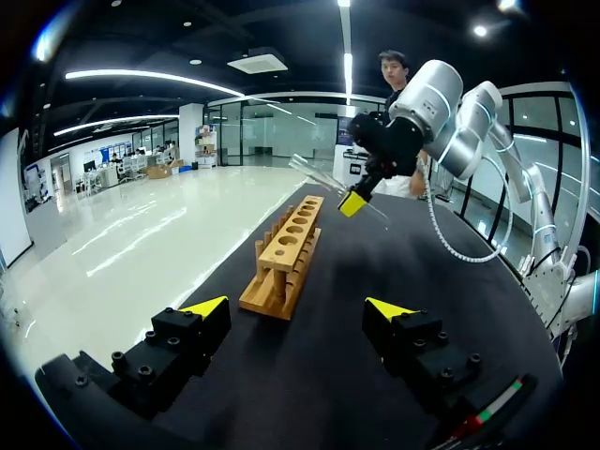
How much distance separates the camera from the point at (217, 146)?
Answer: approx. 5603 millimetres
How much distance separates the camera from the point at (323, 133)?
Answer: approx. 5297 millimetres
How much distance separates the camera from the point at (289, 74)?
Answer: approx. 3458 millimetres
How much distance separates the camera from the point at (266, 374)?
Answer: approx. 156 millimetres
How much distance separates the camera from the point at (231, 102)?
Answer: approx. 5029 millimetres
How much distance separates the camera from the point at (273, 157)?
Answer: approx. 5642 millimetres
